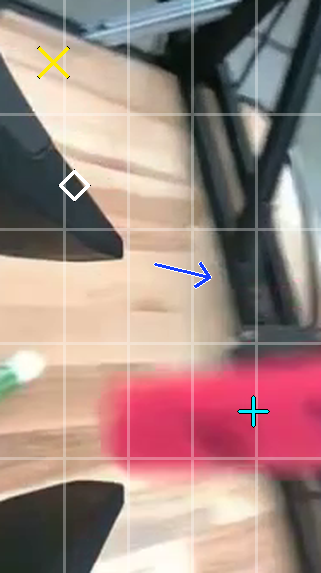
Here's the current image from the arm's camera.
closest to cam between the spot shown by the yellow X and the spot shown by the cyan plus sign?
The spot shown by the cyan plus sign.
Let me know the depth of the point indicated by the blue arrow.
Around 51.4 centimetres.
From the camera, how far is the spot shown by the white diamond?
Around 8.5 centimetres.
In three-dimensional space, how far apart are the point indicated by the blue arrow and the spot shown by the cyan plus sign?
Around 42.6 centimetres.
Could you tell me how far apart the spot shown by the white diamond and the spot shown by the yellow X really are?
Around 46.4 centimetres.
